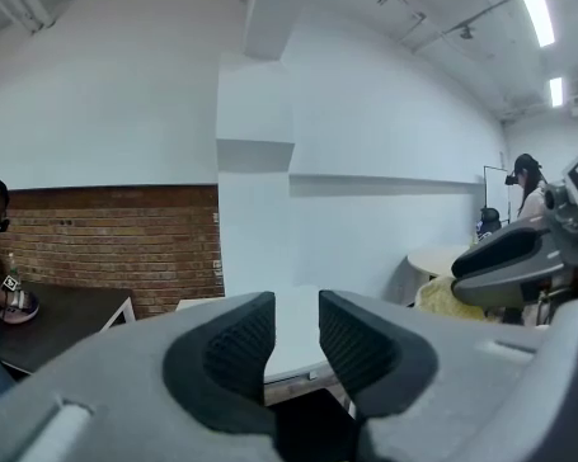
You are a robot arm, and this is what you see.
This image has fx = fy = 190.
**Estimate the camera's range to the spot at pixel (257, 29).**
60.6 cm

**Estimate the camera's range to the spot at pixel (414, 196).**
173.0 cm

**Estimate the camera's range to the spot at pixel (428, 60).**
150.1 cm

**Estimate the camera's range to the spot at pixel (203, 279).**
126.1 cm

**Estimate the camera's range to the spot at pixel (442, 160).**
175.4 cm

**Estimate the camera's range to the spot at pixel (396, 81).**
137.7 cm

